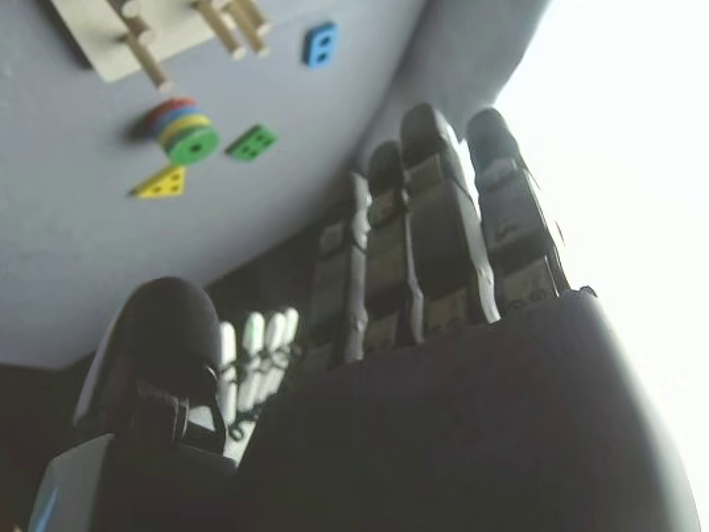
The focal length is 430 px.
Please compare point (x=134, y=60) and point (x=200, y=141) and say which is nearer to the camera. Return JSON.
Answer:
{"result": "point (x=134, y=60)"}
Point (x=198, y=41) and point (x=213, y=119): which is further from the camera? Return JSON.
Answer:
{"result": "point (x=213, y=119)"}
